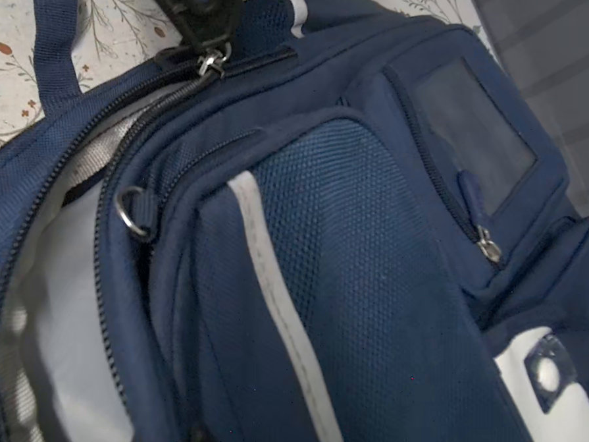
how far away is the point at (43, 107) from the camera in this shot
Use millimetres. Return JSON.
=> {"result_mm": 205}
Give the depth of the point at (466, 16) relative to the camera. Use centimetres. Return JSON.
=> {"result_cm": 50.7}
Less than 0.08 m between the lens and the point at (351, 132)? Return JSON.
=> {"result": false}
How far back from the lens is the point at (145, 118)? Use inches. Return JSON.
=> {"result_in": 4.9}
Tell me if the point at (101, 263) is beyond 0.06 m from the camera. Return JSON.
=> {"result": true}
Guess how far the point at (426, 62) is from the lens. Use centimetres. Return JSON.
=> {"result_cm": 27.2}
